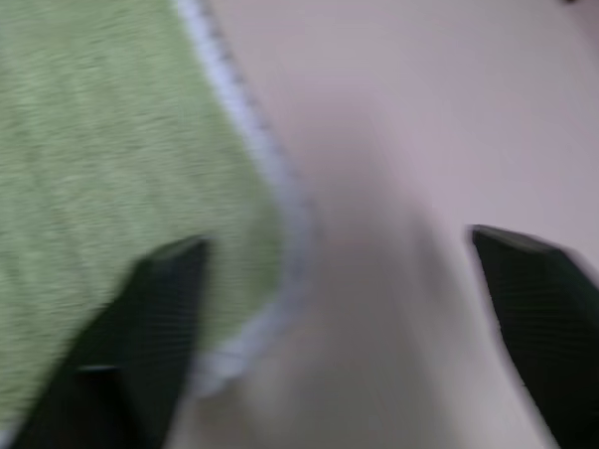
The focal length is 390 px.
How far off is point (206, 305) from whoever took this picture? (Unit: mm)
Its depth is about 107mm.

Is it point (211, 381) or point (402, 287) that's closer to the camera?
Point (211, 381) is nearer the lens.

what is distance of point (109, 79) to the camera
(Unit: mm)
Approximately 123mm.

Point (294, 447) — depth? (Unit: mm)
Close to 108mm.

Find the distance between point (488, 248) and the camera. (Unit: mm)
96mm.

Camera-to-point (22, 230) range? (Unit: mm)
It's roughly 98mm from the lens.

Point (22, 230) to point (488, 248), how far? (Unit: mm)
~116mm

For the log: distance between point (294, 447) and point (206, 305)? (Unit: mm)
They're about 46mm apart.

